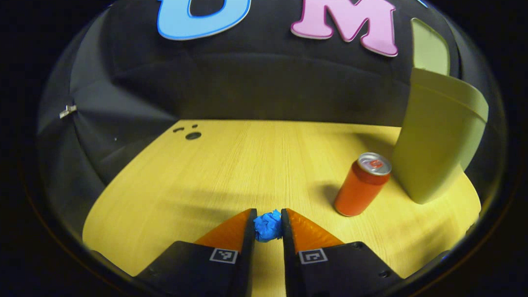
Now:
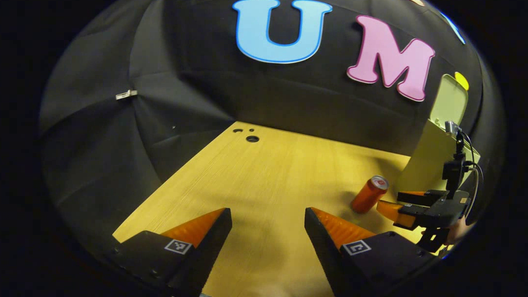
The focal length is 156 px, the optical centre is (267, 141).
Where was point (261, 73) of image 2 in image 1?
[187, 54]
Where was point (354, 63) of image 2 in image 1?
[297, 18]
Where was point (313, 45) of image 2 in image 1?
[242, 8]
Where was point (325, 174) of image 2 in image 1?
[288, 165]
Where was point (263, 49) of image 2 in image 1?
[184, 26]
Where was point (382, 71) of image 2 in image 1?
[337, 23]
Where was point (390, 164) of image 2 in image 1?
[377, 139]
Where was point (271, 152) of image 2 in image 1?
[213, 147]
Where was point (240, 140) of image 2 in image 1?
[179, 140]
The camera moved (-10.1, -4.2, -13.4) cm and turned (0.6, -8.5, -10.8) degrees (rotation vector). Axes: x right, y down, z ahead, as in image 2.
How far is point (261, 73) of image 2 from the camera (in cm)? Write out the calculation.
In image 1: (187, 54)
Lens distortion: too large to triangulate
Depth by eye ≈ 50.8 cm
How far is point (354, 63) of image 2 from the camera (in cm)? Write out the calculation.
In image 1: (297, 18)
Lens distortion: too large to triangulate
Depth by eye ≈ 40.4 cm
